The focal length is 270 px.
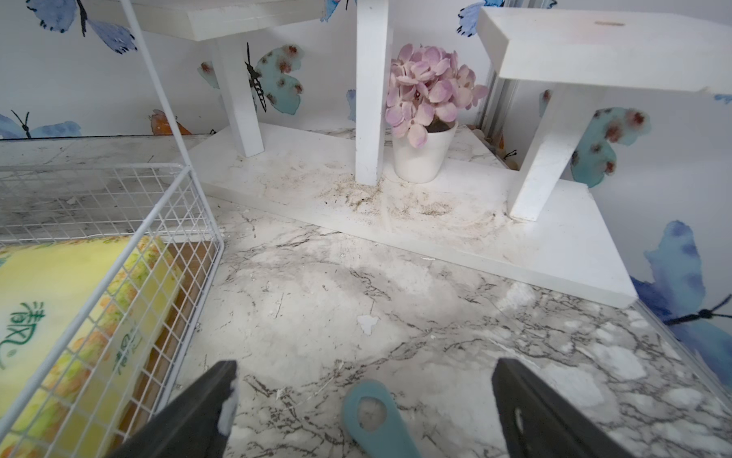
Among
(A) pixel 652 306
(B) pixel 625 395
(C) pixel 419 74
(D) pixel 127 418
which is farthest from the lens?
(A) pixel 652 306

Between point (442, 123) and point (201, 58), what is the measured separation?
0.353 m

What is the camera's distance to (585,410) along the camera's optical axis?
0.172 m

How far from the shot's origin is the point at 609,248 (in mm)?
248

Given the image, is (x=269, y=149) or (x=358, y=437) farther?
(x=269, y=149)

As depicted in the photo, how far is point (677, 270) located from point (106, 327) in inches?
16.77

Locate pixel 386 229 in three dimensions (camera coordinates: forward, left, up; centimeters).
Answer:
(25.5, -1.9, 0.0)

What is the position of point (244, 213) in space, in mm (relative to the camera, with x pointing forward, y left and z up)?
(278, 126, 16)

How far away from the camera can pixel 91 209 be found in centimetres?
27.2

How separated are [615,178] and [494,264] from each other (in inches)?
7.49

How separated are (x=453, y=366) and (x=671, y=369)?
0.495 ft

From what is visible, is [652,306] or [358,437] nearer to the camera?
[358,437]

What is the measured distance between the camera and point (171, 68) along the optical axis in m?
0.376

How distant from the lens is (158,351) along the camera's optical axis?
161 mm

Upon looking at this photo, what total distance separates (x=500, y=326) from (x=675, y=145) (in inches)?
9.21

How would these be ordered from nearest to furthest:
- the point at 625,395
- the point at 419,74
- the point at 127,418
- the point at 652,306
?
the point at 127,418, the point at 625,395, the point at 419,74, the point at 652,306

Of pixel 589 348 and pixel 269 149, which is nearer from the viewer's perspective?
pixel 589 348

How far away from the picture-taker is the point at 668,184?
0.260m

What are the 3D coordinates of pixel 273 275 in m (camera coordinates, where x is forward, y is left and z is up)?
(0.229, 0.078, -0.036)

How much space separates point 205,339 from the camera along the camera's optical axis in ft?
0.620

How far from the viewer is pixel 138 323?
0.146 m

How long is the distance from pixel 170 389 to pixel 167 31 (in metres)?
0.227

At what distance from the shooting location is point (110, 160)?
33.8 centimetres
